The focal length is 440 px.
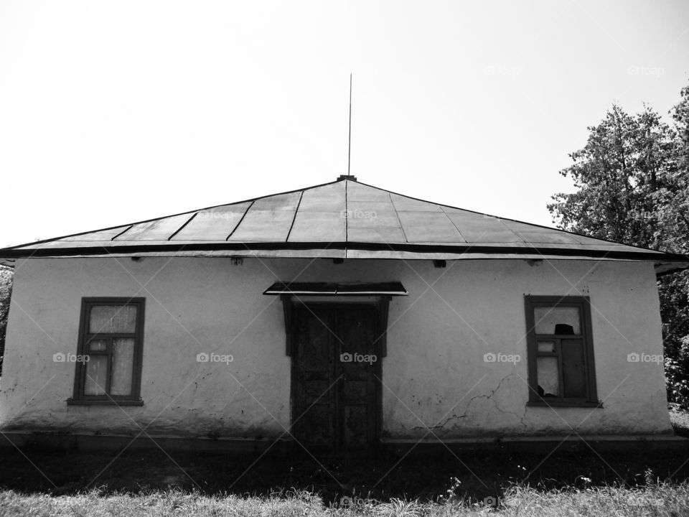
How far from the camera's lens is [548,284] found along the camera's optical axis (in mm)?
6707

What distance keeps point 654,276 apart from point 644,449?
253 centimetres

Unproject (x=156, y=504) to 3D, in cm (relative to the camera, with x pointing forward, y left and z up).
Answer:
(461, 195, -255)

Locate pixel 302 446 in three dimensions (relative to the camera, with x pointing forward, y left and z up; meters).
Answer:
(6.25, 0.59, -2.64)

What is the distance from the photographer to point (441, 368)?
6.51 m

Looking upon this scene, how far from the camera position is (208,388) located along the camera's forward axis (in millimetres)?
6441

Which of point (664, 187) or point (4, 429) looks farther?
point (664, 187)

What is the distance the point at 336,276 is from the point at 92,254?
11.8 ft

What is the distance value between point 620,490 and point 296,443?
396cm

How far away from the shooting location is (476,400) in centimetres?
642

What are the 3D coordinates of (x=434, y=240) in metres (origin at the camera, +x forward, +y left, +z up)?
(6.73, -1.37, 0.27)

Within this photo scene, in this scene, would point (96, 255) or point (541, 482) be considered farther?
point (96, 255)

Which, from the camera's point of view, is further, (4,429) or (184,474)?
(4,429)

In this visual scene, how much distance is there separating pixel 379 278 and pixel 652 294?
4.14 metres

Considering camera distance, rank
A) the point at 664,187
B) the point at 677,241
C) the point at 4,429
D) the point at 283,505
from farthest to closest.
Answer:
1. the point at 664,187
2. the point at 677,241
3. the point at 4,429
4. the point at 283,505

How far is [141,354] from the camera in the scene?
21.4ft

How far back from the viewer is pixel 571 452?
6.13 metres

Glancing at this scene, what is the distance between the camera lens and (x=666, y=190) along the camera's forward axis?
51.6 ft

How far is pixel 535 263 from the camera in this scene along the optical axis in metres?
6.72

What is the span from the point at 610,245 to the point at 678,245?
30.4 feet

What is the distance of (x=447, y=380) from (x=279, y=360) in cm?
247

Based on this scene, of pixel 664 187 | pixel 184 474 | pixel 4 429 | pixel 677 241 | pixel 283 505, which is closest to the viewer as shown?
pixel 283 505

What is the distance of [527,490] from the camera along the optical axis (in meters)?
4.91
